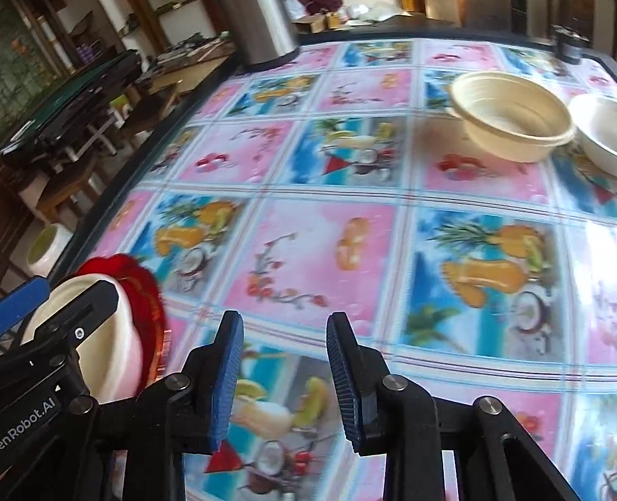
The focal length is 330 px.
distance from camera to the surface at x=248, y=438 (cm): 20
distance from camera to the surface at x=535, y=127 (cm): 29
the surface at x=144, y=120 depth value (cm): 133
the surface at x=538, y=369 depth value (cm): 17
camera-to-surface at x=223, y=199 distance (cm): 35
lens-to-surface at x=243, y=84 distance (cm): 53
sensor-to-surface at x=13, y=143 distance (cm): 129
